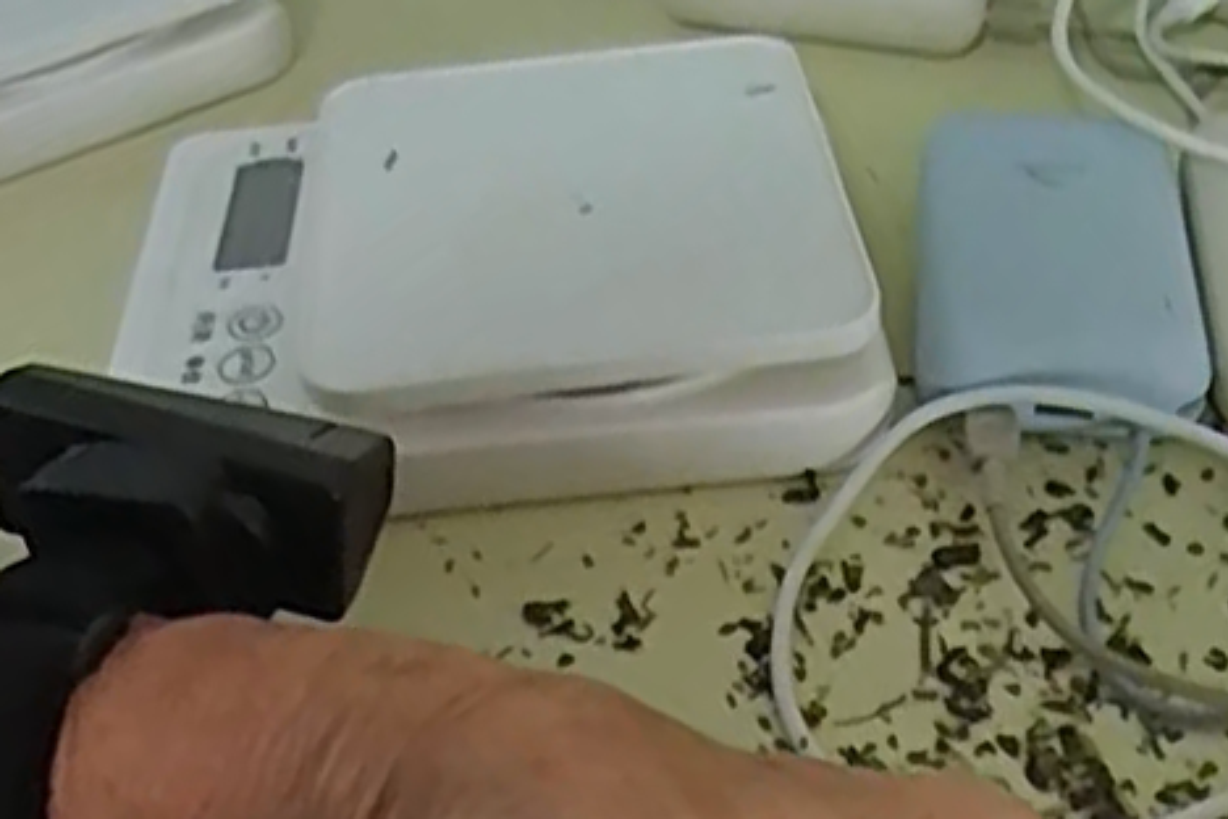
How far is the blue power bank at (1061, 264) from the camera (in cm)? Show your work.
Edges: (1061, 116), (1061, 385)
Real size ≈ 6.5 cm
Apparent size = 385 − 116 = 269 px
Focal length ≈ 1520 px
Distance = focal length × real size ÷ apparent size = 1520 × 6.5 ÷ 269 = 36.7 cm
